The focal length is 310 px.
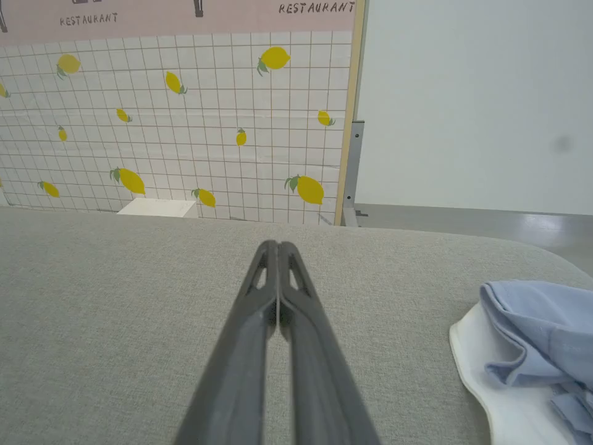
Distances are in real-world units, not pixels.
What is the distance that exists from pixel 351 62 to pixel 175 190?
0.646 metres

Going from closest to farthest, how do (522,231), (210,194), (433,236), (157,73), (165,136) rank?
(433,236) < (157,73) < (165,136) < (210,194) < (522,231)

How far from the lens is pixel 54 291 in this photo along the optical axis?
29.4 cm

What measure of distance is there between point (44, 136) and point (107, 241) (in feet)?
2.786

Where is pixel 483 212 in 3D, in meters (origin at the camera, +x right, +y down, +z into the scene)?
(0.653, -0.036, 1.129)

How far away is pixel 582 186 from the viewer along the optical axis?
1050mm

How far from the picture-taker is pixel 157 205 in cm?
97.1

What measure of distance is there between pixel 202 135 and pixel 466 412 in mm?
863

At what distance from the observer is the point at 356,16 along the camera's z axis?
0.719m

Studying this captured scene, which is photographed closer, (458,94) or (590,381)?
(590,381)

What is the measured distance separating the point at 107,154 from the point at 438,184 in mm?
1109

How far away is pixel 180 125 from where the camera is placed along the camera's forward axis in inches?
34.27

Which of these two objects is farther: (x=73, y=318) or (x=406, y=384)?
(x=73, y=318)

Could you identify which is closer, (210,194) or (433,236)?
(433,236)

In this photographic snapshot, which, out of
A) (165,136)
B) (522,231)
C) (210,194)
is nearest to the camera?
(165,136)

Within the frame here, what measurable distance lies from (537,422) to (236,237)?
0.331 meters

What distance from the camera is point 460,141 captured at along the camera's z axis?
1.011 metres

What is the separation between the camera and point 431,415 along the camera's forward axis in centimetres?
21.8

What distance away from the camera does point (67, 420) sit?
19.3cm

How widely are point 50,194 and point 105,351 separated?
1.120 metres

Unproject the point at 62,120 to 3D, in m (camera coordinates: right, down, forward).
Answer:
(-0.739, -0.323, 0.888)

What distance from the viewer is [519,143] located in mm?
1001

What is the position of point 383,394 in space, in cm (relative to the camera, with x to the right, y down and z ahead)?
(6.3, 12.4, 22.7)
